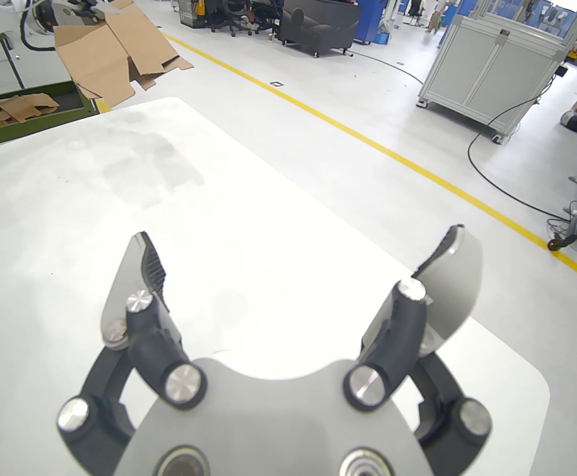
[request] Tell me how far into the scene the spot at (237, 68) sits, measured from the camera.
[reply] About 252.8 centimeters
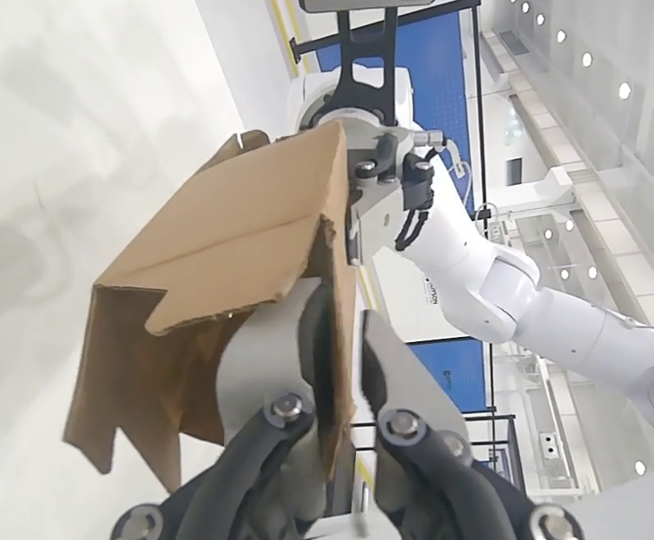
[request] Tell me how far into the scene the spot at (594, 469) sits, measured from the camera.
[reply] About 436.8 centimeters
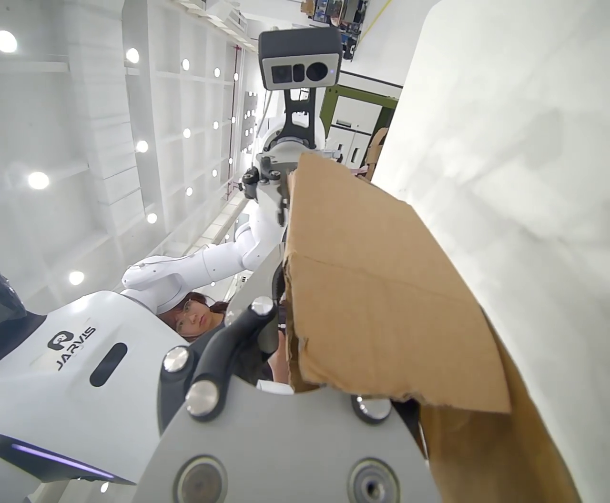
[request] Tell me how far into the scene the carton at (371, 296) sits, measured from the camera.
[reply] About 7.4 centimeters
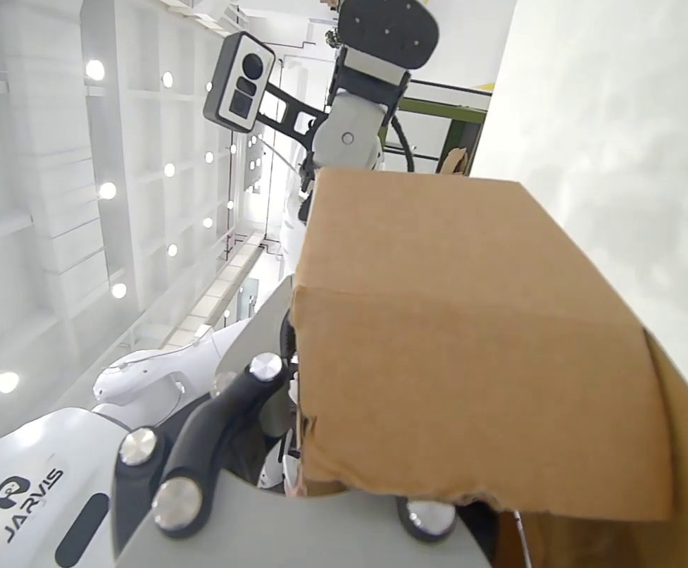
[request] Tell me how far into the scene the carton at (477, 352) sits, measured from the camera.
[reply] About 6.9 centimeters
